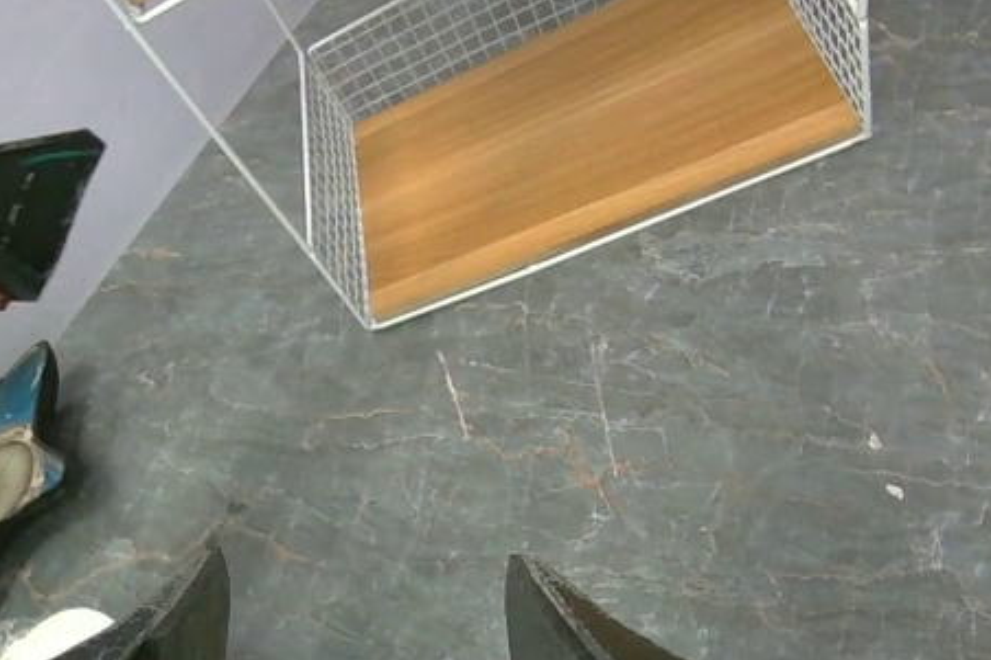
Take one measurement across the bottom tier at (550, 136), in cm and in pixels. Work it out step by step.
Real size ≈ 28.4 cm
Opposite edges: (365, 209), (806, 36)
Apparent size = √((806 − 365)² + (209 − 36)²) = 474 px
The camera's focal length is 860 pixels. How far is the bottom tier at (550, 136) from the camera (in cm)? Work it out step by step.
Depth = focal length × real size / apparent size = 860 × 28.4 / 474 = 51.5 cm
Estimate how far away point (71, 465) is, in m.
0.636
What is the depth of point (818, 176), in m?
0.458
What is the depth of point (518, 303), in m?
0.512
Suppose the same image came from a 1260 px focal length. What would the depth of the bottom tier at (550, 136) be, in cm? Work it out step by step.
Depth = focal length × real size / apparent size = 1260 × 28.4 / 474 = 75.5 cm
